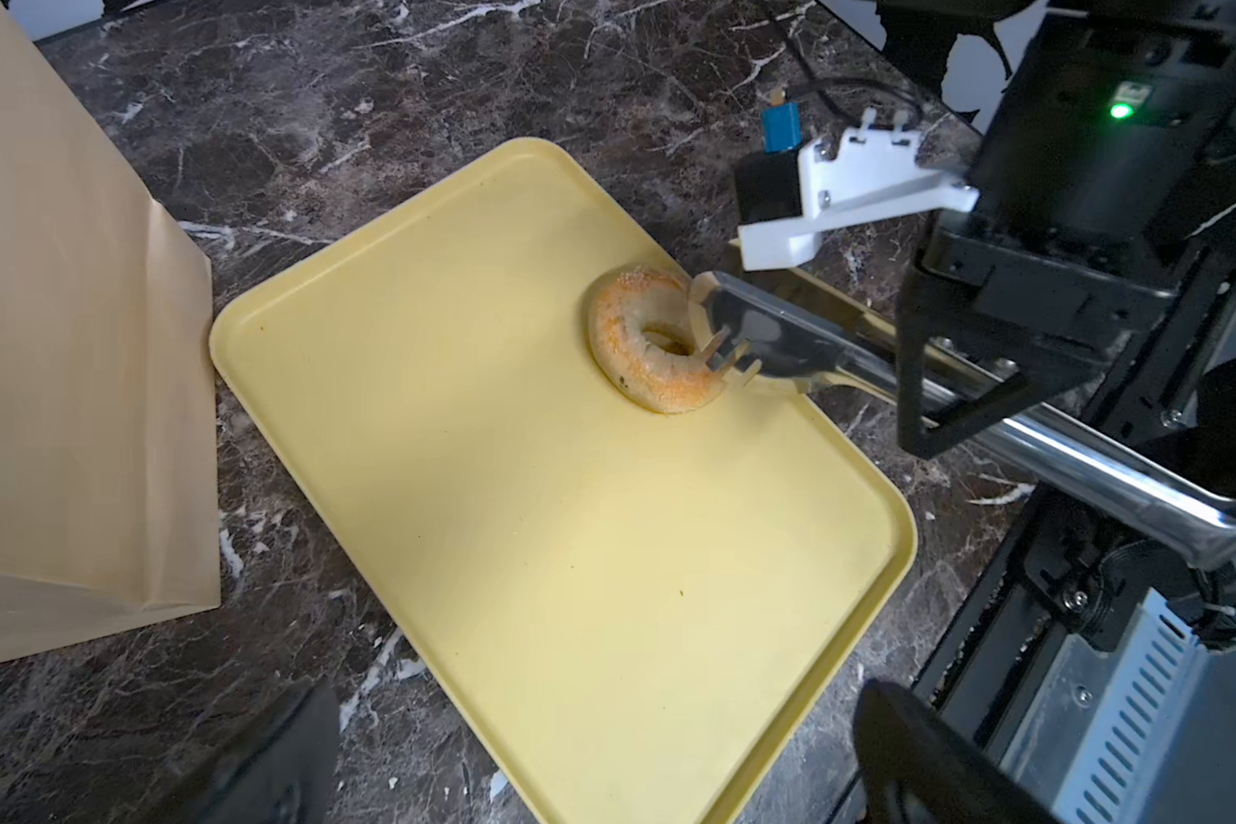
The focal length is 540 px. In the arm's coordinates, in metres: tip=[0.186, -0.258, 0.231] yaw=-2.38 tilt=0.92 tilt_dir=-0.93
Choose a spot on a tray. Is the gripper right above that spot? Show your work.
Tray: at (635, 576)
Going straight down, the gripper lands at: (534, 683)
Offset right in the image ≈ 0.056 m
Offset up in the image ≈ 0.053 m
Image right, in the arm's axes = (cos(yaw), sin(yaw)) = (cos(-2.38), sin(-2.38)) = (-0.724, -0.690)
Image up, in the arm's axes = (-sin(yaw), cos(yaw)) = (0.690, -0.724)
Move = offset right × image right + offset up × image up = 0.056 × (-0.724, -0.690) + 0.053 × (0.690, -0.724) = (-0.004, -0.077) m
Target = tip + move = (0.186, -0.258) + (-0.004, -0.077) = (0.182, -0.335) m
Length of the move = √((-0.004)² + (-0.077)²) = 0.077 m
Lined up (within 0.02 m)? 0.077 ≥ 0.02, so no
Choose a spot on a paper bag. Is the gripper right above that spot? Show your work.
Paper bag: at (26, 388)
Going straight down, the gripper lands at: (534, 683)
Offset right in the image ≈ -0.186 m
Offset up in the image ≈ 0.089 m
Image right, in the arm's axes = (cos(yaw), sin(yaw)) = (cos(-2.38), sin(-2.38)) = (-0.724, -0.690)
Image up, in the arm's axes = (-sin(yaw), cos(yaw)) = (0.690, -0.724)
Move = offset right × image right + offset up × image up = -0.186 × (-0.724, -0.690) + 0.089 × (0.690, -0.724) = (0.196, 0.064) m
Target = tip + move = (0.186, -0.258) + (0.196, 0.064) = (0.382, -0.194) m
Length of the move = √(0.196² + 0.064²) = 0.206 m
Lined up (within 0.02 m)? 0.206 ≥ 0.02, so no
